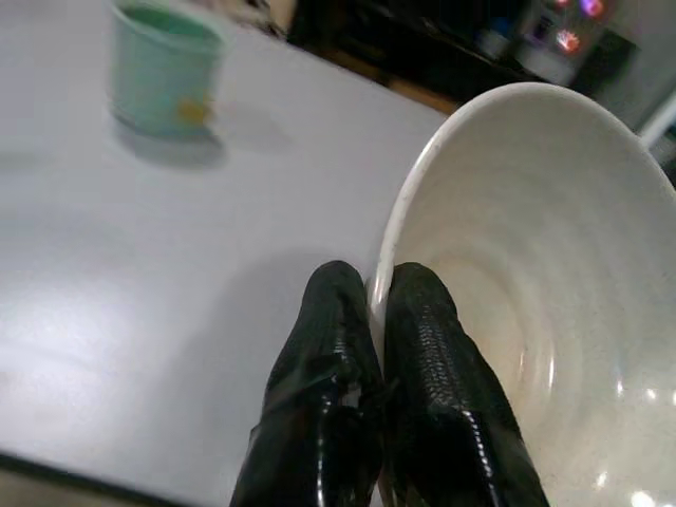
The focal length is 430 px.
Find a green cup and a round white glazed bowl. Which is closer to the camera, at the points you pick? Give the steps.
Green cup: pixel (167, 52), depth ≈ 30.9 cm
Round white glazed bowl: pixel (536, 205), depth ≈ 15.2 cm
Compare the depths: 15.2 < 30.9
Closer: round white glazed bowl
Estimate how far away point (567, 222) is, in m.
0.155
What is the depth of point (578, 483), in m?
0.144
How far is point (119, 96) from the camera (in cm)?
33.0
